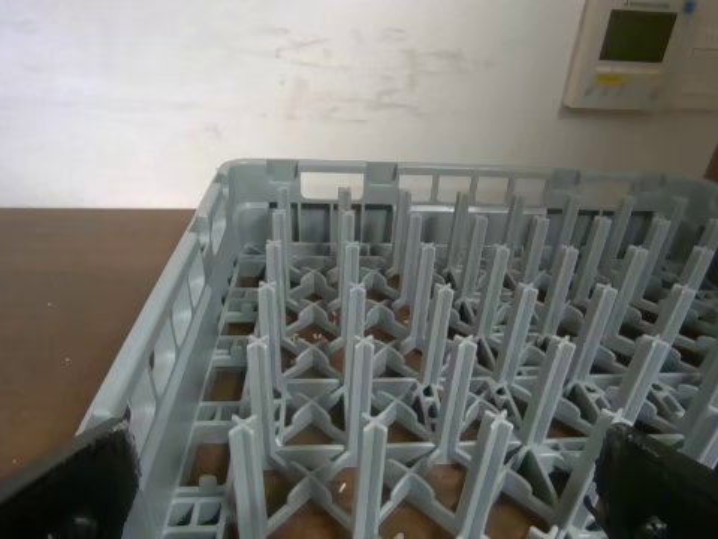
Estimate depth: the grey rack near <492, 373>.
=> 34.4 cm
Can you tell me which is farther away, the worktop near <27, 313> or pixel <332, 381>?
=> the worktop near <27, 313>
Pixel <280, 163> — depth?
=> 47.0 cm
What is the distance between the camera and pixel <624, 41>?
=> 56.4 cm
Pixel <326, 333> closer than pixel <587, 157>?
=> yes
